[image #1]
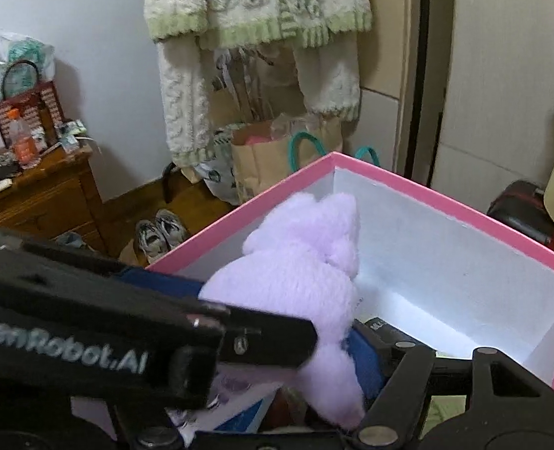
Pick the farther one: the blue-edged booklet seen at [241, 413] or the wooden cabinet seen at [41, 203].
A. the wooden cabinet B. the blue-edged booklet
A. the wooden cabinet
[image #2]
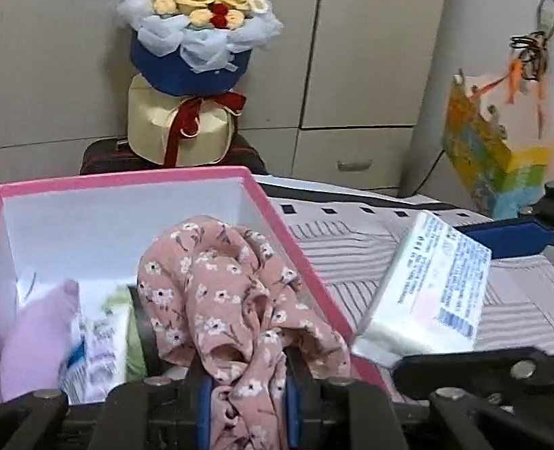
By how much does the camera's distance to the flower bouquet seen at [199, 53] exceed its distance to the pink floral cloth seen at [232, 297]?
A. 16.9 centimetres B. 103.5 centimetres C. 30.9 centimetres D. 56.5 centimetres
D. 56.5 centimetres
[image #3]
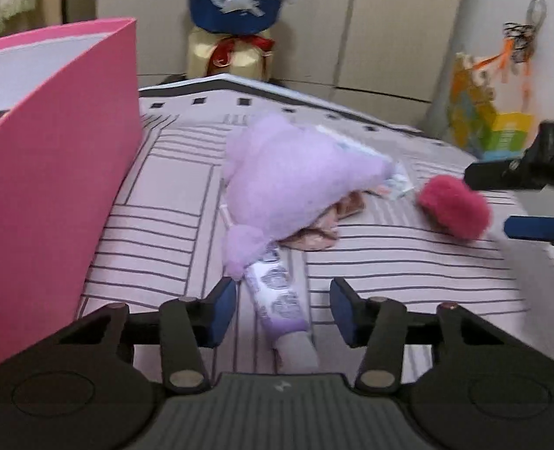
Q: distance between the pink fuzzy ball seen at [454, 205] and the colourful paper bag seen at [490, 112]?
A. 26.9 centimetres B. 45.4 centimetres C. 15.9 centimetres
B. 45.4 centimetres
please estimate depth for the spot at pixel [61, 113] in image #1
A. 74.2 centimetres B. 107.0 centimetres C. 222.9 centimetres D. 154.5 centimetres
B. 107.0 centimetres
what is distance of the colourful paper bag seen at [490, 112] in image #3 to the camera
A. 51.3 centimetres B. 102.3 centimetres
A. 51.3 centimetres
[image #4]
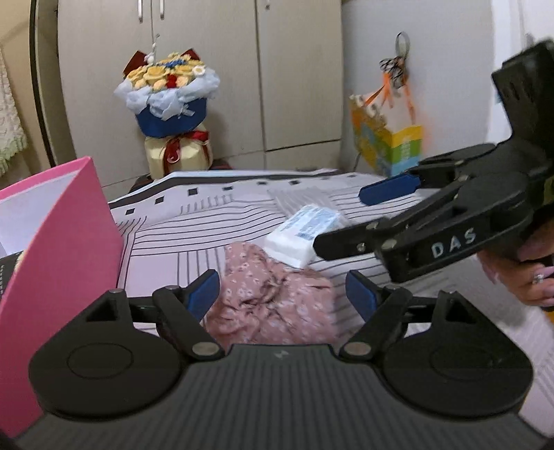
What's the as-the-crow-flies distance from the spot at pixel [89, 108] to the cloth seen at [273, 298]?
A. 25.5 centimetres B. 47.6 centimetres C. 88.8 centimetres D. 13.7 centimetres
C. 88.8 centimetres
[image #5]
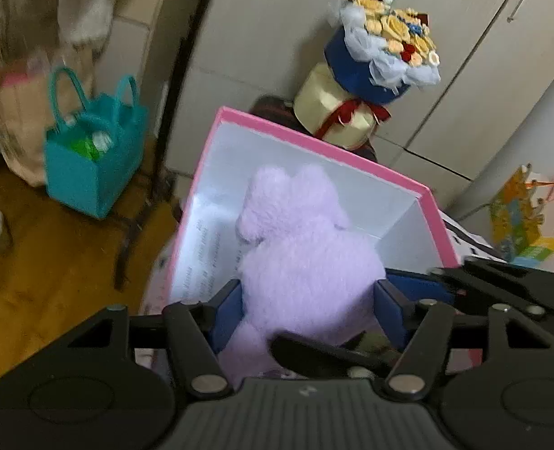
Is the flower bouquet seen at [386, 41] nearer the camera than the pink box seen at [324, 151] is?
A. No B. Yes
A. No
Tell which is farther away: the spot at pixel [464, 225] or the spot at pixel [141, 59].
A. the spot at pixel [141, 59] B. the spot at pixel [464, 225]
B. the spot at pixel [464, 225]
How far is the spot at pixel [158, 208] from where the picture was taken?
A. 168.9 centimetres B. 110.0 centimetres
B. 110.0 centimetres
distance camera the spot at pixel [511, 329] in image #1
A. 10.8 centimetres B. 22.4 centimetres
B. 22.4 centimetres
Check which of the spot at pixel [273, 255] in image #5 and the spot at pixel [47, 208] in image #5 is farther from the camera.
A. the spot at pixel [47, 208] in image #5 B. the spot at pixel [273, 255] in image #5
A. the spot at pixel [47, 208] in image #5
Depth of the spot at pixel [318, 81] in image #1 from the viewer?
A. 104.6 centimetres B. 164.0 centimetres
A. 104.6 centimetres
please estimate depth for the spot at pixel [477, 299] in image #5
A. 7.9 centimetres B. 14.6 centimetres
B. 14.6 centimetres
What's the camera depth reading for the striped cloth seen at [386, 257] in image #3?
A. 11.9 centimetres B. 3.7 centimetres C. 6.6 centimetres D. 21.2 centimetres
D. 21.2 centimetres
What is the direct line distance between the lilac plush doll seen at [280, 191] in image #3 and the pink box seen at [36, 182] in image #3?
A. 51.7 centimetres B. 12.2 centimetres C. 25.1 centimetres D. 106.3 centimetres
B. 12.2 centimetres
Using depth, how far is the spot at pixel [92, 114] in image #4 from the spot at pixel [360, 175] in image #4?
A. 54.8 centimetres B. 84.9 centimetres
B. 84.9 centimetres
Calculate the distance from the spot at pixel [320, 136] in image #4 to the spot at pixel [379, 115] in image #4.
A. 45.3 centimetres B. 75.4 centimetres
A. 45.3 centimetres
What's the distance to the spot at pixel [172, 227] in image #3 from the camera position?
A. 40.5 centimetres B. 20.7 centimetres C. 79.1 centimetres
B. 20.7 centimetres
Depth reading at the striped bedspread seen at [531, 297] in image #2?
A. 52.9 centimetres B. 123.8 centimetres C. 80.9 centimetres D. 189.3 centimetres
A. 52.9 centimetres
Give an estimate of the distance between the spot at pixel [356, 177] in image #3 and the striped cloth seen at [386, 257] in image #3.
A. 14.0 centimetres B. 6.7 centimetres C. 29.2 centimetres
B. 6.7 centimetres
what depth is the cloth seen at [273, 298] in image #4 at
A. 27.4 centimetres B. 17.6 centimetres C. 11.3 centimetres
B. 17.6 centimetres
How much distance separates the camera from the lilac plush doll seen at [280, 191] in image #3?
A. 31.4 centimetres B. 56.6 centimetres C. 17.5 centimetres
C. 17.5 centimetres
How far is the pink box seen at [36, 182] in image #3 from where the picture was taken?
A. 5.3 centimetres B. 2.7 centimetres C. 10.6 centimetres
C. 10.6 centimetres
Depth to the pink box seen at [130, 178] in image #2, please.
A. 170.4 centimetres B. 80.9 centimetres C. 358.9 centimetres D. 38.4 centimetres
D. 38.4 centimetres
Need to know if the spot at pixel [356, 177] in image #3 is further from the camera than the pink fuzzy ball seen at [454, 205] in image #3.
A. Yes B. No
B. No
